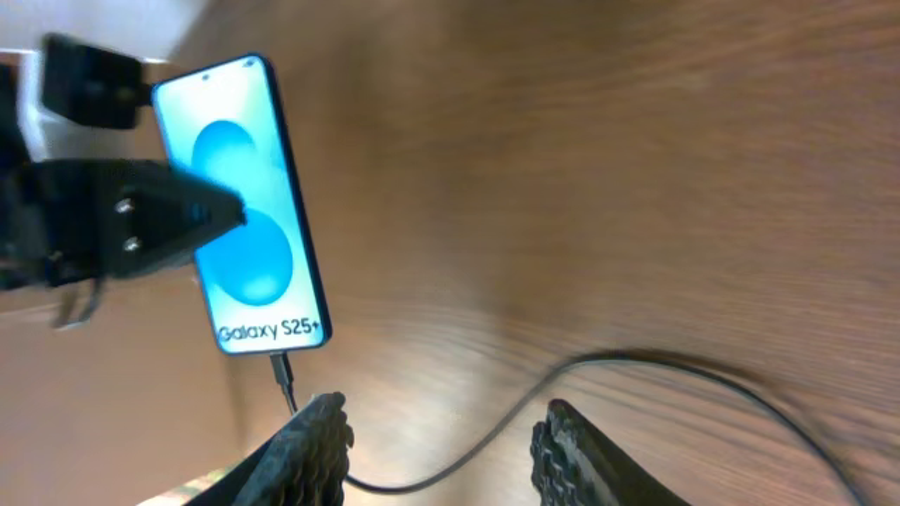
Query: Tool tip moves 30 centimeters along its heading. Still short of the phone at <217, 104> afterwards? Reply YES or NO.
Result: NO
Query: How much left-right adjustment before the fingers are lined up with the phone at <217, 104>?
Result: Left by 12.3 centimeters
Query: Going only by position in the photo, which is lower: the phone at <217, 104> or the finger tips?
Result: The finger tips
